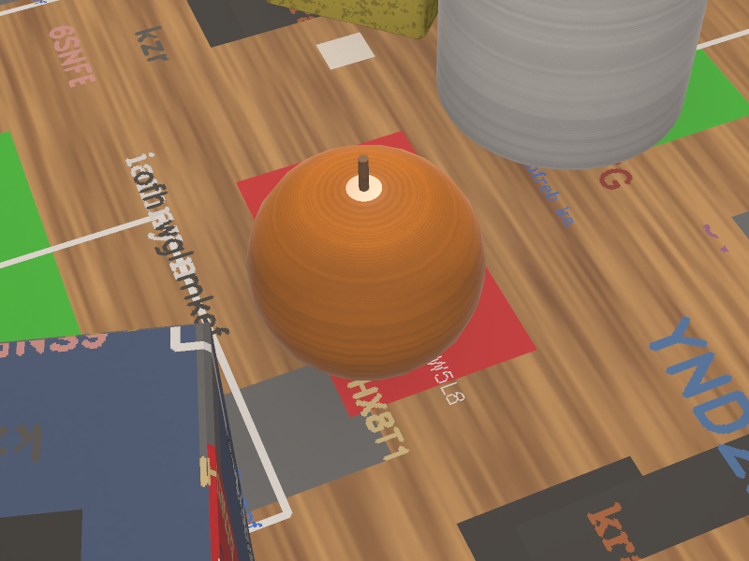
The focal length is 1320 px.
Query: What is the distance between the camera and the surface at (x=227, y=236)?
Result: 38.3 cm from the camera.
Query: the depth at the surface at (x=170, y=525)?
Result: The surface at (x=170, y=525) sits about 13.5 cm away.
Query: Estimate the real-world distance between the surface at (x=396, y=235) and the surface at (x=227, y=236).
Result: It's about 8.6 cm.
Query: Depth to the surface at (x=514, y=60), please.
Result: The depth is 37.0 cm.
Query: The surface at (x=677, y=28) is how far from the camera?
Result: I'd say 36.7 cm.
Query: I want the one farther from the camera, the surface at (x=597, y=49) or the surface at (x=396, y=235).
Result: That would be the surface at (x=597, y=49).
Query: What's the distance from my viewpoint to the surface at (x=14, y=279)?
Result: Around 37.4 cm.
